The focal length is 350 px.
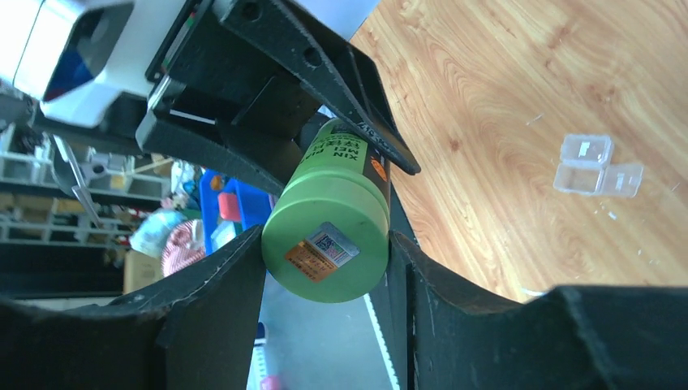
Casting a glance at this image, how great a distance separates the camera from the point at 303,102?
0.214 m

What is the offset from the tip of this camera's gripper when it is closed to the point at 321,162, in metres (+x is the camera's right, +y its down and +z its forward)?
(-0.002, -0.031, 0.002)

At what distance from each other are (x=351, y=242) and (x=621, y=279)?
1.074 ft

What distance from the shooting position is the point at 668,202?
304 millimetres

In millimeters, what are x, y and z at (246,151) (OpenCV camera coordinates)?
(-52, -23, 192)

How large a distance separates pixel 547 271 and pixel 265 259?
34.6 centimetres

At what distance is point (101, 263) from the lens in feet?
14.434

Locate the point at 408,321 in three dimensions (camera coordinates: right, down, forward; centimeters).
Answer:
(1.8, 3.5, 9.4)

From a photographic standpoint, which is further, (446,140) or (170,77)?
(446,140)

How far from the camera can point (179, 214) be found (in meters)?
3.099

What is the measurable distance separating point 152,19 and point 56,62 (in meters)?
0.047

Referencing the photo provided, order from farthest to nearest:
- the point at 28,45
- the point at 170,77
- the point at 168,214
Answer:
the point at 168,214
the point at 170,77
the point at 28,45

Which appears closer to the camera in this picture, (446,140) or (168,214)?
(446,140)

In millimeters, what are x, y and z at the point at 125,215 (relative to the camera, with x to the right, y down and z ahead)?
(-2841, 300, 4563)

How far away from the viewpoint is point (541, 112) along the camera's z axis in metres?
0.398

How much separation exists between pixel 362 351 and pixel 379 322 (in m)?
0.062

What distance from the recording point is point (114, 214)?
452.8 cm

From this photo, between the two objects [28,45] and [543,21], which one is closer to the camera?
[28,45]

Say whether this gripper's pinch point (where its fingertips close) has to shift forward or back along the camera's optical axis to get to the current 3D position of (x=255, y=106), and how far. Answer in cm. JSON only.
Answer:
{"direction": "forward", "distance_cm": 5.0}

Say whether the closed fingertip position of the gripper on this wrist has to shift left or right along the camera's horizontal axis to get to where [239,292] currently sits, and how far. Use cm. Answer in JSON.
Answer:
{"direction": "left", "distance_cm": 2.5}

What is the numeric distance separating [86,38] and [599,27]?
0.456m

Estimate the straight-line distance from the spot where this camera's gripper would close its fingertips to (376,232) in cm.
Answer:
3.1

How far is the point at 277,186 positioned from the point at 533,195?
319 millimetres

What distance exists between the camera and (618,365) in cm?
3.0

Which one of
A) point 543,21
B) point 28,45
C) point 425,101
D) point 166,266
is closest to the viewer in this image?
point 28,45

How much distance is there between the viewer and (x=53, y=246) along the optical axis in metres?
4.129

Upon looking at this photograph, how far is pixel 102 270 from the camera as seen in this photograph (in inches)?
171.68
